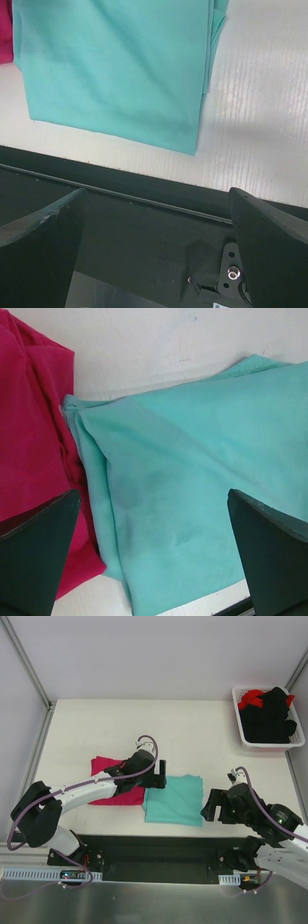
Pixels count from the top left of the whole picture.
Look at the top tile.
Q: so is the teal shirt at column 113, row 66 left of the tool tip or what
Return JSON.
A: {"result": true}
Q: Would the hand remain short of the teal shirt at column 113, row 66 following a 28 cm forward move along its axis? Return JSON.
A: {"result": false}
